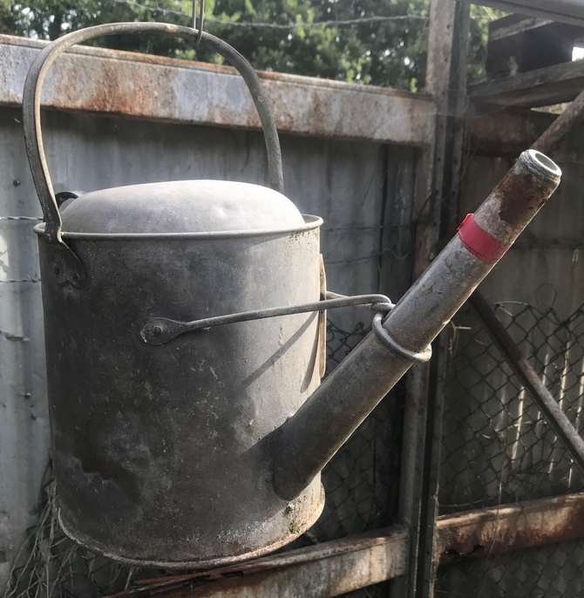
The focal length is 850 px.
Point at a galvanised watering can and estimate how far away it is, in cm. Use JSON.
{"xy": [215, 345], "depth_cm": 68.6}
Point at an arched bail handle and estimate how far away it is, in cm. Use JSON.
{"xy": [109, 30], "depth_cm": 71.2}
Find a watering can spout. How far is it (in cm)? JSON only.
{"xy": [409, 325], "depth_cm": 65.7}
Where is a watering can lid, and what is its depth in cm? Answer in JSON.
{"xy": [180, 208], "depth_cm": 68.6}
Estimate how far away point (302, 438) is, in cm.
70.5
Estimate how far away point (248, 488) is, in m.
0.713
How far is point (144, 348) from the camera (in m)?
0.678
